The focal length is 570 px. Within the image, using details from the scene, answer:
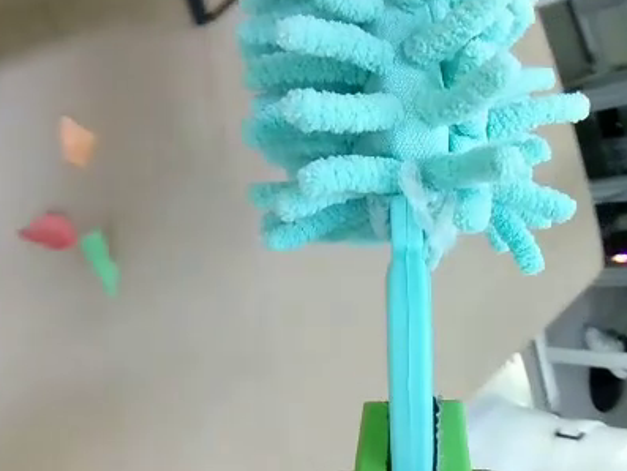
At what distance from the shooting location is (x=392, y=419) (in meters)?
0.116

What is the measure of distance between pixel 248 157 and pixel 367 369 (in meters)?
0.183

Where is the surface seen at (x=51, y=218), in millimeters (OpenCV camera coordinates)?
(-152, -12, 310)

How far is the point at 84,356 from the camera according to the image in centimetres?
31.6

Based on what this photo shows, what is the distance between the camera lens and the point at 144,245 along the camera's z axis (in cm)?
34.1

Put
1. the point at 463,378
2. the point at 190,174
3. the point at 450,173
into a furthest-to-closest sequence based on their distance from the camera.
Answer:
the point at 463,378
the point at 190,174
the point at 450,173

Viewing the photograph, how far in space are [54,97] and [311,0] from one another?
0.256 meters

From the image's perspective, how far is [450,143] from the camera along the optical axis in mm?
114

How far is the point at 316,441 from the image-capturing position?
1.317 ft

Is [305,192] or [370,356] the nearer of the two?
[305,192]

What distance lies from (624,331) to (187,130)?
2.486m

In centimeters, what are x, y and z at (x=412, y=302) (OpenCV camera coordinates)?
(2.0, 1.4, 11.6)

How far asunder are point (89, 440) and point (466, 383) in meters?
0.327

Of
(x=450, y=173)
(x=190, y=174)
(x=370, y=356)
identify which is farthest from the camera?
(x=370, y=356)

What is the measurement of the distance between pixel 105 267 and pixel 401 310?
254mm

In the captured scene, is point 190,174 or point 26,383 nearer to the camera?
point 26,383

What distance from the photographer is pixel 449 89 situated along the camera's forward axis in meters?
0.107

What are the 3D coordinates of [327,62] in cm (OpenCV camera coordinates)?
(0.3, -3.6, 11.5)

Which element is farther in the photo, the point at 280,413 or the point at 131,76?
the point at 280,413

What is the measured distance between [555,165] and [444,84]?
0.524 m

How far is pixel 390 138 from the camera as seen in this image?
0.367 ft

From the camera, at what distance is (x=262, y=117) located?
4.89 inches

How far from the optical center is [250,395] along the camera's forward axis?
14.74 inches
